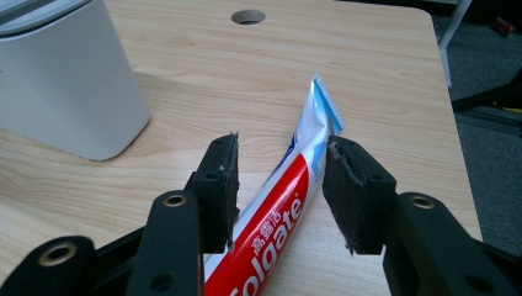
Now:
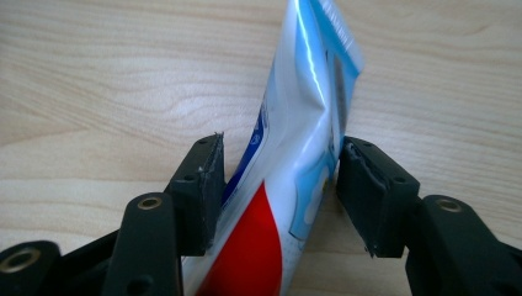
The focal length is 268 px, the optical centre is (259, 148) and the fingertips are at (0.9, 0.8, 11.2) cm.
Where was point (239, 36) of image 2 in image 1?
[279, 111]
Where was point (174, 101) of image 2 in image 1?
[244, 138]
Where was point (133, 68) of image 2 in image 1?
[223, 122]
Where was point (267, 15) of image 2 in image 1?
[294, 103]
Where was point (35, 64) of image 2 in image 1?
[171, 119]
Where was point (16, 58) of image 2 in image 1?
[162, 116]
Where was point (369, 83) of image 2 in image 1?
[348, 133]
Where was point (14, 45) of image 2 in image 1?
[161, 110]
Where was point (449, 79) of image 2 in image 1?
[390, 133]
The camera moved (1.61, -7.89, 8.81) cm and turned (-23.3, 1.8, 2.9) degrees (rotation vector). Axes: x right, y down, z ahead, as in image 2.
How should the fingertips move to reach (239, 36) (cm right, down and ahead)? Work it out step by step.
Match in image 1: (279, 111)
Lens distortion: small
With the camera's turn undone = (279, 111) rotated by (23.3, -1.8, -2.9) degrees = (268, -15)
Disparity in y = -15 − 36 = -51 px
Pixels from centre = -15 − 148 = -163 px
Depth = (focal length × move down − pixels from centre × move ahead) ÷ disparity = (268 × (-7.89) − (-163) × 8.81) ÷ (-51) = (-2114.52 − (-1436.03)) ÷ (-51) = -678.49 ÷ (-51) = 13.3 cm
Right of the camera = (x − centre x) × depth ÷ focal length = (239 − 259) × 13.3 ÷ 268 = -1.0 cm
Down from the camera = (y − centre y) × depth ÷ focal length = (36 − 148) × 13.3 ÷ 268 = -5.6 cm
From the fingertips = (right, down, depth) − fingertips = (-1.0, -5.6, 13.3) − (0.9, 0.8, 11.2) = (-1.9, -6.4, 2.1) cm
Would the fingertips close on that exact spot? no
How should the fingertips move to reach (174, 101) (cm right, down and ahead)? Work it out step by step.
Match in image 1: (244, 138)
Lens distortion: small
With the camera's turn undone = (244, 138) rotated by (23.3, -1.8, -2.9) degrees = (230, 22)
Disparity in y = 22 − 101 = -79 px
Pixels from centre = 22 − 148 = -126 px
Depth = (focal length × move down − pixels from centre × move ahead) ÷ disparity = (268 × (-7.89) − (-126) × 8.81) ÷ (-79) = (-2114.52 − (-1110.06)) ÷ (-79) = -1004.46 ÷ (-79) = 12.7 cm
Right of the camera = (x − centre x) × depth ÷ focal length = (174 − 259) × 12.7 ÷ 268 = -4.0 cm
Down from the camera = (y − centre y) × depth ÷ focal length = (101 − 148) × 12.7 ÷ 268 = -2.2 cm
From the fingertips = (right, down, depth) − fingertips = (-4.0, -2.2, 12.7) − (0.9, 0.8, 11.2) = (-4.9, -3.0, 1.5) cm
Would the fingertips close on that exact spot? no
